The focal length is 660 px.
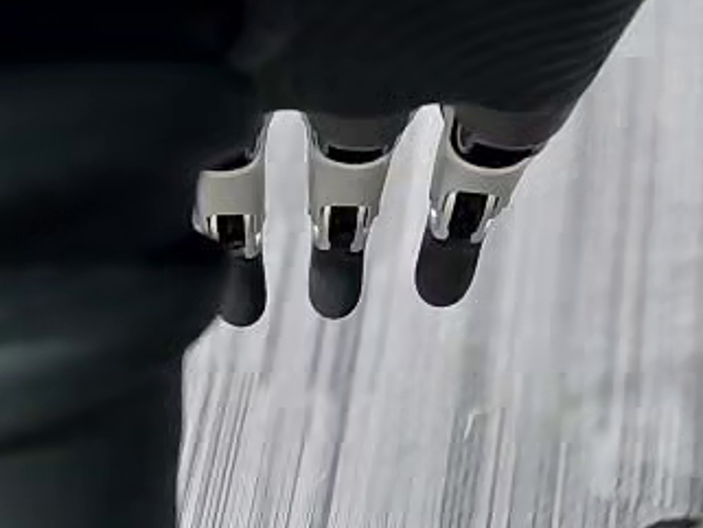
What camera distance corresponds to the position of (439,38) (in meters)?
0.078

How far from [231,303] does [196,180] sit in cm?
11.4

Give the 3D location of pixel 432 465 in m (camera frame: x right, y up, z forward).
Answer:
(0.065, -0.164, 0.527)

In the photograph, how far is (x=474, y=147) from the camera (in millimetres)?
135

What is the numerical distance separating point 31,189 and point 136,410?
23 millimetres

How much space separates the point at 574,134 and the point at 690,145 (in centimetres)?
8.5

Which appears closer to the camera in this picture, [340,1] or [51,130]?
[51,130]

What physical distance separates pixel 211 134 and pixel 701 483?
51.2 centimetres

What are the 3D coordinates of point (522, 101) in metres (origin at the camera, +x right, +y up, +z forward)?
(0.023, 0.022, 0.098)

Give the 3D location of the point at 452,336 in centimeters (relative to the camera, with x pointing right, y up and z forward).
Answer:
(8.3, -6.2, 56.1)

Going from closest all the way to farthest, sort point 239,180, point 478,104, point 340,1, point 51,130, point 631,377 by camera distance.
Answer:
point 51,130, point 340,1, point 478,104, point 239,180, point 631,377

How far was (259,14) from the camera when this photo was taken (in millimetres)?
64

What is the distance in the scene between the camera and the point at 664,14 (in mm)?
607

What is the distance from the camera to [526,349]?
1.768 ft

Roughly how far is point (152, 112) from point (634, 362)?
0.519 metres

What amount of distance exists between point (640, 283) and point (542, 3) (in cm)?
49.8

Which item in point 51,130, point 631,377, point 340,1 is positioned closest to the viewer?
point 51,130

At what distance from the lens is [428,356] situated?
561 mm

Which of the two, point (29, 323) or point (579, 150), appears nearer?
point (29, 323)

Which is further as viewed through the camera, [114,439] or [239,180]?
[239,180]

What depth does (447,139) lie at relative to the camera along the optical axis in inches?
5.48

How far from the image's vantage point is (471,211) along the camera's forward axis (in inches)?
6.15

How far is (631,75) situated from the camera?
0.596 metres
